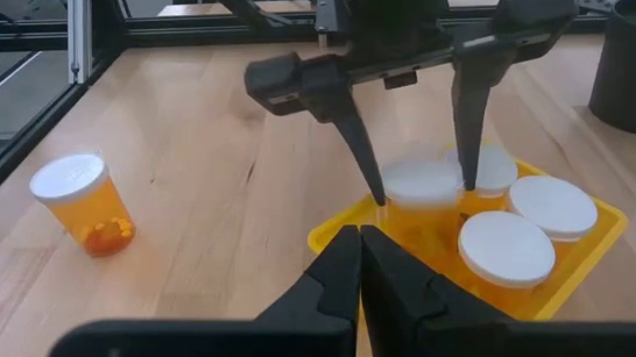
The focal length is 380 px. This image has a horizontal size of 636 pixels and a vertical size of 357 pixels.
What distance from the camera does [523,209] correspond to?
0.688 feet

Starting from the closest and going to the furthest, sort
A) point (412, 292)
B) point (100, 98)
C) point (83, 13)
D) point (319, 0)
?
point (412, 292) → point (100, 98) → point (83, 13) → point (319, 0)

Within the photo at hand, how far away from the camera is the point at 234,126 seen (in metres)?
0.408

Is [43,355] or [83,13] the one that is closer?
[43,355]

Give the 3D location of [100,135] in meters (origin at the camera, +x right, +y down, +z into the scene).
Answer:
(-0.232, -0.046, 0.406)

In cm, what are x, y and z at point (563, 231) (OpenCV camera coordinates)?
(13.1, 2.8, 19.7)

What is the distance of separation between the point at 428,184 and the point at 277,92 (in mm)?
105

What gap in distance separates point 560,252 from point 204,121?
0.350 m

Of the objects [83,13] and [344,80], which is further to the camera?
[83,13]

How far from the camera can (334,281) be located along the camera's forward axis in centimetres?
7.0

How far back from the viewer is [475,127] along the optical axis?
0.214 meters

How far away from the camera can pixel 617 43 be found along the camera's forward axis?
33.9 cm

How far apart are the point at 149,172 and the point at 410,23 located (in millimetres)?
267

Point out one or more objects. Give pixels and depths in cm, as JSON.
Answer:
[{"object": "bottle", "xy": [422, 184], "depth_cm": 22.4}, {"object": "basket", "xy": [588, 245], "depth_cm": 21.0}]

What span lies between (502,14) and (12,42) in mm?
697

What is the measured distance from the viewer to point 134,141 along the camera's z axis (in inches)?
15.51

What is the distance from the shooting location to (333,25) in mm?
539

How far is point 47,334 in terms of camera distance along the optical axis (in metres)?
0.241
